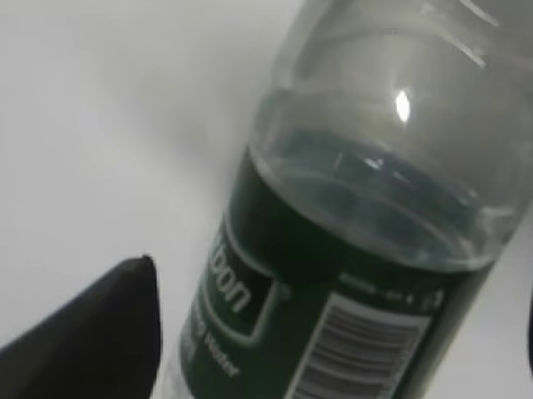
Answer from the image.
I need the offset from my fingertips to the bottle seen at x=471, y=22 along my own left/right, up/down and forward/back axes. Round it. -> right 3 cm, up 4 cm, forward 5 cm
